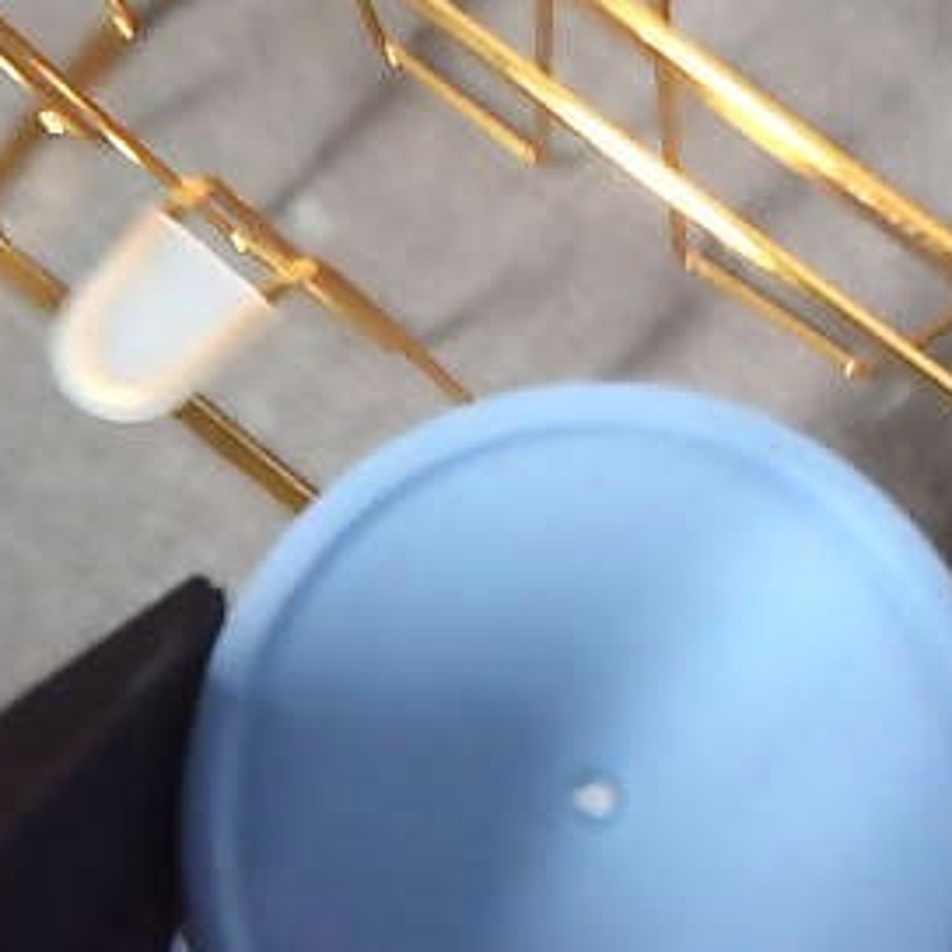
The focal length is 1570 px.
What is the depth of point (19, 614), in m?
0.322
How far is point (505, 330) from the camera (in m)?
0.332
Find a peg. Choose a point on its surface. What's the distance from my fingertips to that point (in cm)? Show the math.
Where the fingertips would meet: pixel (614, 625), depth ≈ 12.3 cm
Peg: pixel (173, 309), depth ≈ 18.8 cm
Forward = object depth − fingertip depth = 18.8 − 12.3 = 6.5 cm
Right of the fingertips ≈ -5.2 cm
Down from the fingertips ≈ -2.2 cm
Total distance = √(forward² + right² + down²) = √(6.5² + (-5.2)² + (-2.2)²) = 8.6 cm
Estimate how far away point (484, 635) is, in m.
0.108
